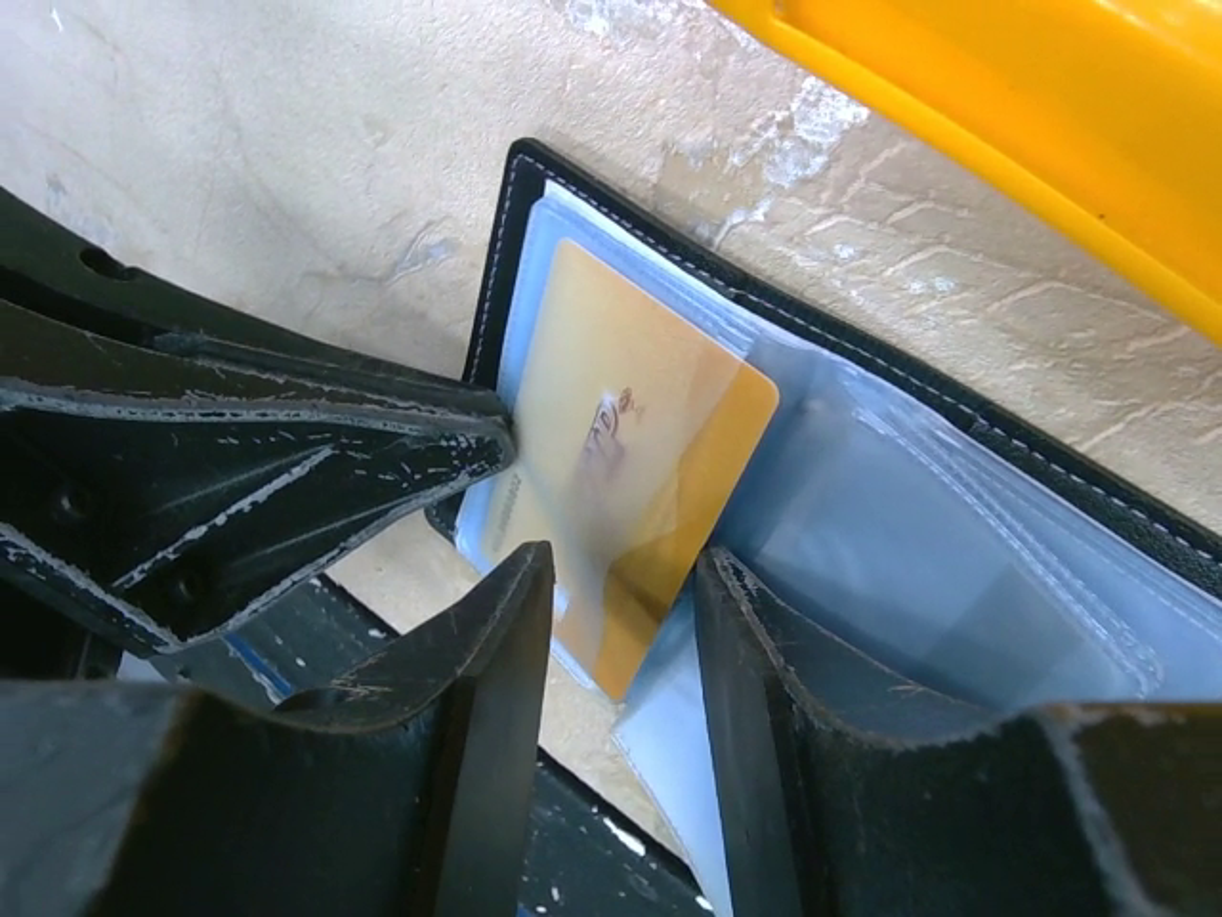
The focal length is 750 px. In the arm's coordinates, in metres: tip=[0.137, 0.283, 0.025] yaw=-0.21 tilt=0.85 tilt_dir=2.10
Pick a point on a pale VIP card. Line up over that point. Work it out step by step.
Pale VIP card: pixel (642, 419)
Where the gripper would land: (630, 554)
Error right in the image ~ 0.003 m
Error up in the image ~ 0.028 m
Image right, in the arm's axes = (cos(yaw), sin(yaw)) = (cos(-0.21), sin(-0.21)) = (0.978, -0.208)
Image up, in the arm's axes = (-sin(yaw), cos(yaw)) = (0.208, 0.978)
Move = error right * image right + error up * image up = 0.003 * (0.978, -0.208) + 0.028 * (0.208, 0.978) = (0.009, 0.027) m
Target = tip + move = (0.137, 0.283) + (0.009, 0.027) = (0.146, 0.310) m
Length of the move = sqrt(0.009**2 + 0.027**2) = 0.028 m
Lined up before moving (within 0.02 m)? 0.028 >= 0.02, so no
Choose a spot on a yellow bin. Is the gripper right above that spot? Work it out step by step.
Yellow bin: pixel (1083, 104)
Where the gripper would land: (630, 554)
Error right in the image ~ 0.074 m
Error up in the image ~ 0.072 m
Image right, in the arm's axes = (cos(yaw), sin(yaw)) = (cos(-0.21), sin(-0.21)) = (0.978, -0.208)
Image up, in the arm's axes = (-sin(yaw), cos(yaw)) = (0.208, 0.978)
Move = error right * image right + error up * image up = 0.074 * (0.978, -0.208) + 0.072 * (0.208, 0.978) = (0.087, 0.055) m
Target = tip + move = (0.137, 0.283) + (0.087, 0.055) = (0.224, 0.338) m
Length of the move = sqrt(0.087**2 + 0.055**2) = 0.103 m
Lined up (within 0.02 m)? 0.103 >= 0.02, so no
